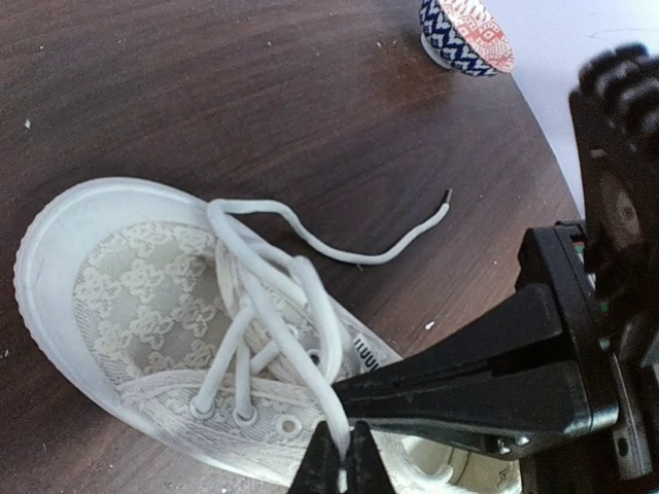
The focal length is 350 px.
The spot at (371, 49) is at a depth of 0.25 m.
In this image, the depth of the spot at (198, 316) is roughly 0.13 m.
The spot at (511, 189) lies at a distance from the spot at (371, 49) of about 0.19 m.
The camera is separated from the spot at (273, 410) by 0.11 m.
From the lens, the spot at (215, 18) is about 0.18 m away.
